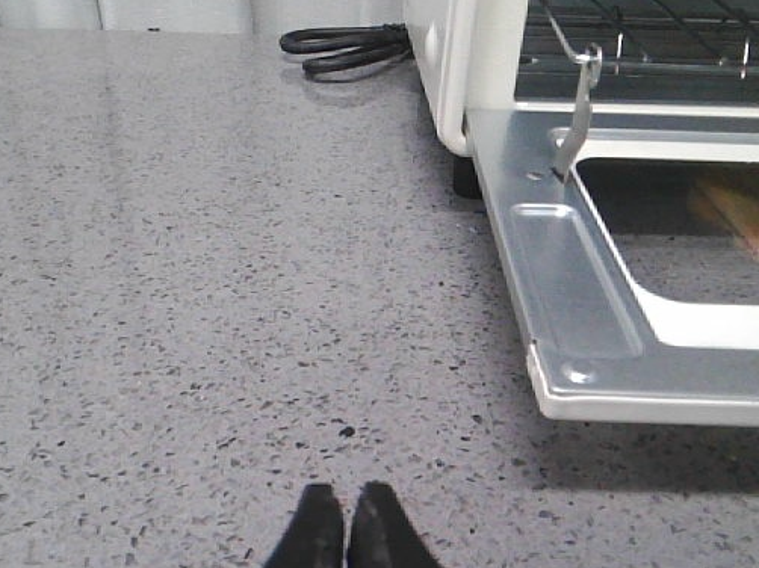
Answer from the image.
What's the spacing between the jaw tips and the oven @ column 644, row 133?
Around 21.1 cm.
